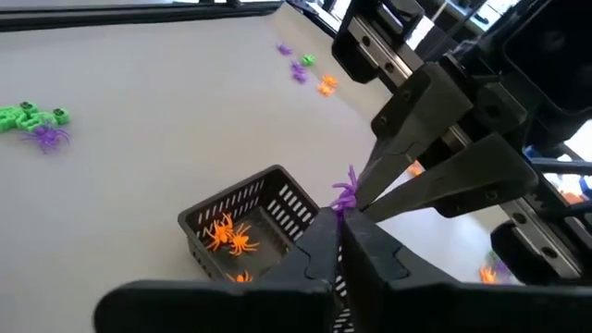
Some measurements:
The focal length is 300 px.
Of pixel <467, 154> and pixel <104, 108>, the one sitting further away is pixel <104, 108>.
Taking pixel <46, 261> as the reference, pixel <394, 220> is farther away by 19.4 centimeters.
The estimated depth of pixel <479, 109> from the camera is 14.0 centimeters.
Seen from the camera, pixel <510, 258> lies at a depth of 16.8 centimeters.
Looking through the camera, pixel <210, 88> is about 40.3 centimeters away.
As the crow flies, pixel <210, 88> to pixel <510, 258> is 37.2 centimeters.
